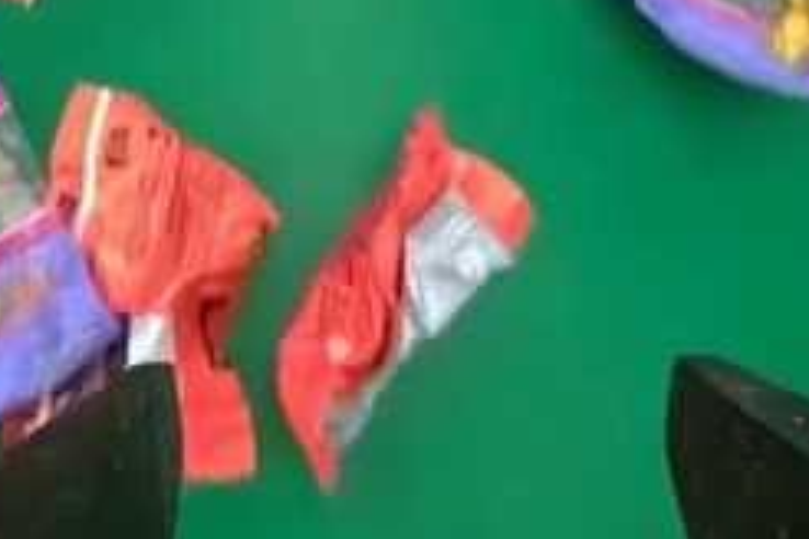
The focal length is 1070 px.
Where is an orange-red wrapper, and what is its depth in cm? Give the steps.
Pixel: (439, 231)
Opposite edges: (286, 416), (488, 161)
Apparent size = √((488 - 286)² + (416 - 161)²) = 325 px
Actual size ≈ 7.1 cm
Distance from the camera = focal length · actual size / apparent size = 1070 · 7.1 / 325 = 23.4 cm
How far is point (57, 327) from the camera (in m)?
0.210
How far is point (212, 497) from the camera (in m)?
0.227
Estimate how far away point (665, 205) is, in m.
0.246
